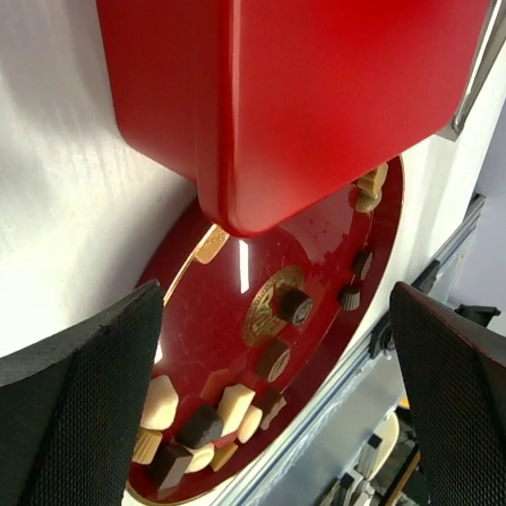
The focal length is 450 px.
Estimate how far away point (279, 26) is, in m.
0.119
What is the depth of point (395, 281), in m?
0.603
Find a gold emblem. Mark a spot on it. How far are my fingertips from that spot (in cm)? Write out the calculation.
Where the fingertips would meet: at (275, 291), depth: about 14.9 cm
Gold emblem: at (263, 325), depth: about 34.1 cm
Ahead = object depth - fingertip depth = 34.1 - 14.9 = 19.2 cm
Right of the fingertips: about -1.4 cm
Down from the fingertips: about 5.0 cm
Total distance = sqrt(ahead^2 + right^2 + down^2) = sqrt(19.2^2 + (-1.4)^2 + 5.0^2) = 19.9 cm
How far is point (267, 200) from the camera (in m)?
0.153
